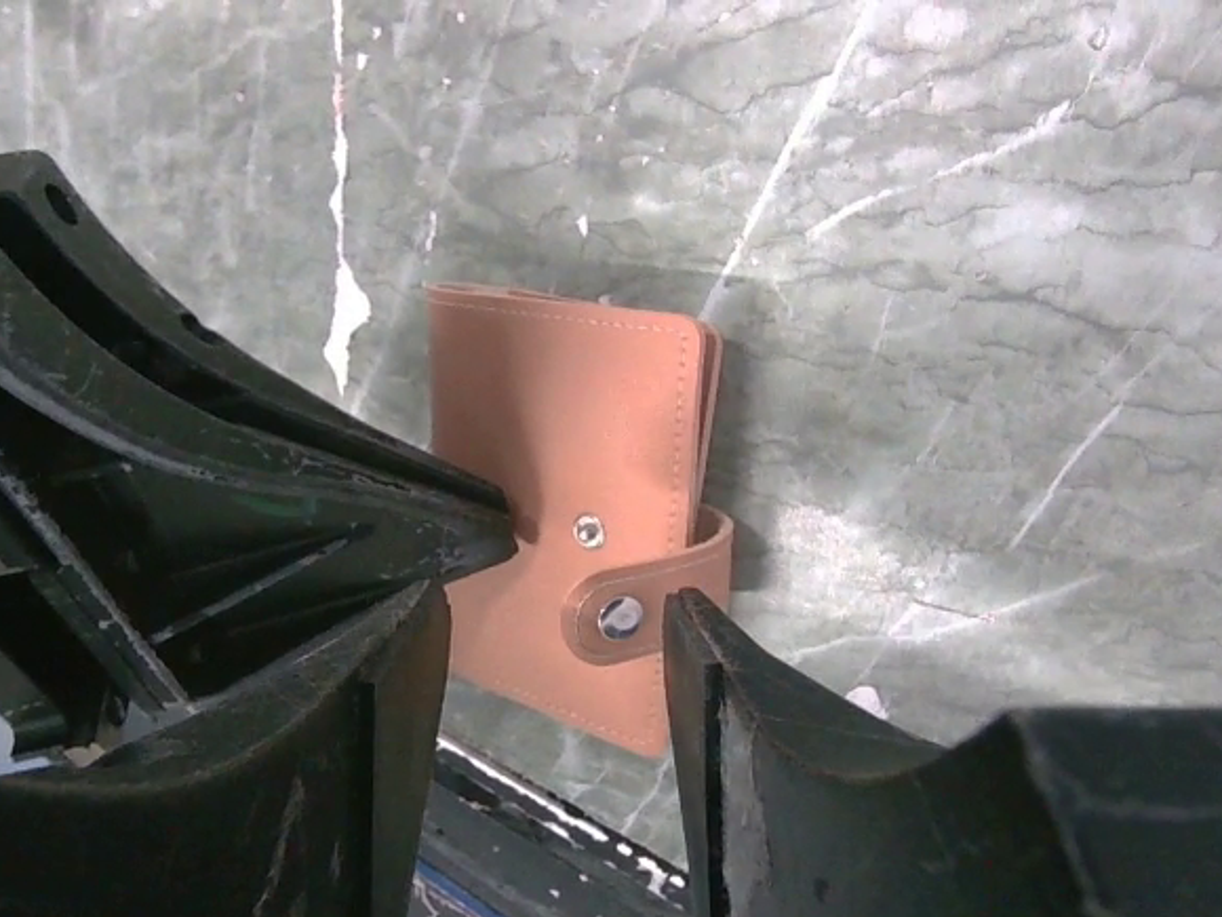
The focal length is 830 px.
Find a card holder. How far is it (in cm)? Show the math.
Location: (567, 401)
Edges: (576, 302), (590, 732)
Apparent size = sqrt((590 - 576)**2 + (732 - 302)**2) = 430 px
Real size ~ 10.4 cm
Depth = focal length * real size / apparent size = 830 * 10.4 / 430 = 20.1 cm
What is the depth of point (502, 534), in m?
0.20
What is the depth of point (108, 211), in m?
0.30
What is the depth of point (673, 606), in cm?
13.6
